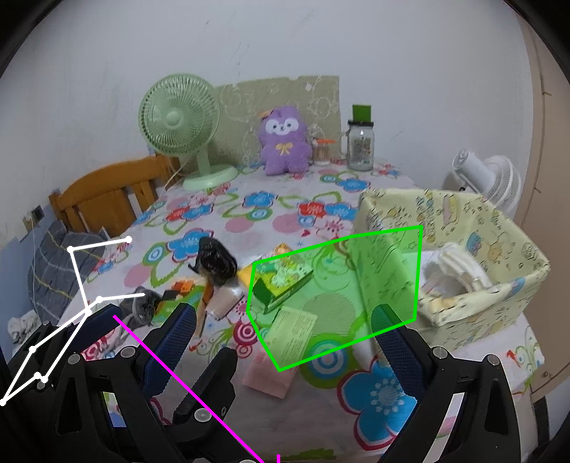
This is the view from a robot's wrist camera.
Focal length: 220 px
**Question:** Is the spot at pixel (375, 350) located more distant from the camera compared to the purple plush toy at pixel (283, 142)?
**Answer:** no

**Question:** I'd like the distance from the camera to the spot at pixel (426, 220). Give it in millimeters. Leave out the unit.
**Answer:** 224

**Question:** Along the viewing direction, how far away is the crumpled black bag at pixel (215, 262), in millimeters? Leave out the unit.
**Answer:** 213

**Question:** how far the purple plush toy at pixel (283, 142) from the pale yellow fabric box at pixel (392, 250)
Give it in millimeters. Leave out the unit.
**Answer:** 484

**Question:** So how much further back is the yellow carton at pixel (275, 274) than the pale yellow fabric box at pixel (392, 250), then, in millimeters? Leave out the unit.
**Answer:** 92

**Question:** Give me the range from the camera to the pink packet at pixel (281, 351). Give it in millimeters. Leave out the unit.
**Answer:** 179

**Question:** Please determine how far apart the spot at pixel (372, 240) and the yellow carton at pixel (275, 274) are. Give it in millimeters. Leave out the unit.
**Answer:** 107

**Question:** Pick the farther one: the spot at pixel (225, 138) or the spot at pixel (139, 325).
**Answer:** spot at pixel (225, 138)

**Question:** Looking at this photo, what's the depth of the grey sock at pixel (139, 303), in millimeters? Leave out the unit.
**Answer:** 200

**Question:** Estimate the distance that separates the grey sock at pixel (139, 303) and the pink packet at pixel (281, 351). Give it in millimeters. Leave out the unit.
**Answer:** 163

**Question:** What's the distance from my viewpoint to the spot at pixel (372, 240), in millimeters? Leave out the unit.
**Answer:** 177

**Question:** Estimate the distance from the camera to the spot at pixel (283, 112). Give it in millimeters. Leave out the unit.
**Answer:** 560

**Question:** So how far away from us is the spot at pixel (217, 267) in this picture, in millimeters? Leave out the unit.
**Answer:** 213

